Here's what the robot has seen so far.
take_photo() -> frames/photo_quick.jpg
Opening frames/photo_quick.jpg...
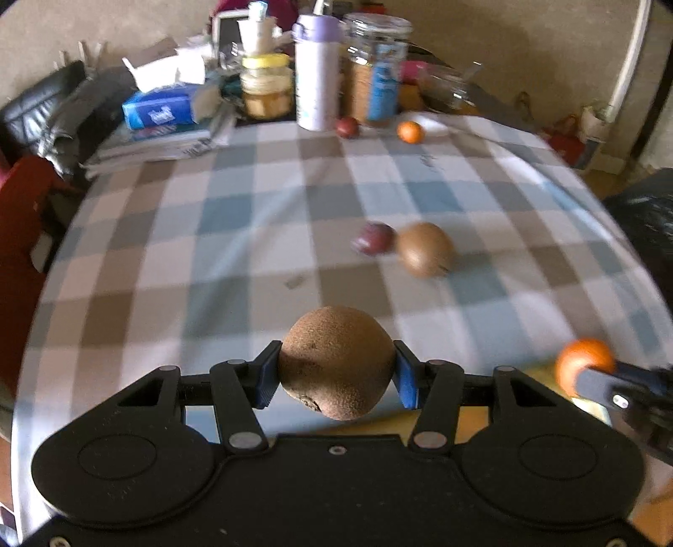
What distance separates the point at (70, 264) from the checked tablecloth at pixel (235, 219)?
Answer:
about 9.4 inches
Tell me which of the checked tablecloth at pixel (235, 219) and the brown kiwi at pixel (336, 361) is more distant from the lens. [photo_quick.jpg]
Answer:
the checked tablecloth
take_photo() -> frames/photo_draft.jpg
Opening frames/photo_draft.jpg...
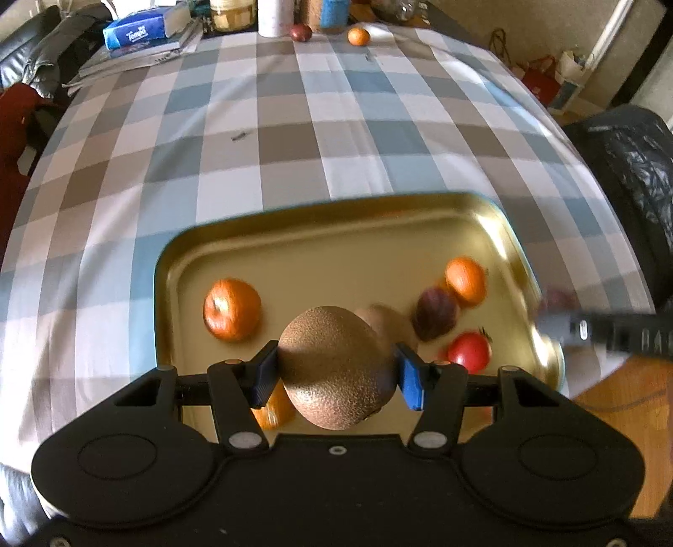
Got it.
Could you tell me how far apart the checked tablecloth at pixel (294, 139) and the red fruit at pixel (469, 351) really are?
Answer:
about 10.8 inches
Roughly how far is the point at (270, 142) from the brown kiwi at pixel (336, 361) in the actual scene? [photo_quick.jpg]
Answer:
about 16.4 inches
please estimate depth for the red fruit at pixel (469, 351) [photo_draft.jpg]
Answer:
about 8.5 inches
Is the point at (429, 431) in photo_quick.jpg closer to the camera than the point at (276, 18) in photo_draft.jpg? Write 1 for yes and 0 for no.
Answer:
1
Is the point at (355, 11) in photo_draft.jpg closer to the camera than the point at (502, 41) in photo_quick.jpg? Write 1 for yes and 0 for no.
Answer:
1
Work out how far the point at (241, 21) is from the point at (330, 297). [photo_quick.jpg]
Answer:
about 20.9 inches
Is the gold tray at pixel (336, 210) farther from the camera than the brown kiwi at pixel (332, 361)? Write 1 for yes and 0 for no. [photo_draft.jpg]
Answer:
1
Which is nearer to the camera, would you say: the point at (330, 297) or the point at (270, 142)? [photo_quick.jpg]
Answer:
the point at (330, 297)
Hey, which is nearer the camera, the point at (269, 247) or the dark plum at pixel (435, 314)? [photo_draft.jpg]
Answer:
the dark plum at pixel (435, 314)
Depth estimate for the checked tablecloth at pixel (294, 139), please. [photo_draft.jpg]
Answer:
about 12.7 inches
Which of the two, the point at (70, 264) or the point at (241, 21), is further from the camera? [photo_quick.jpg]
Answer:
the point at (241, 21)
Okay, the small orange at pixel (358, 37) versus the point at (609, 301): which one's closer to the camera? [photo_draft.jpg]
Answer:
the point at (609, 301)
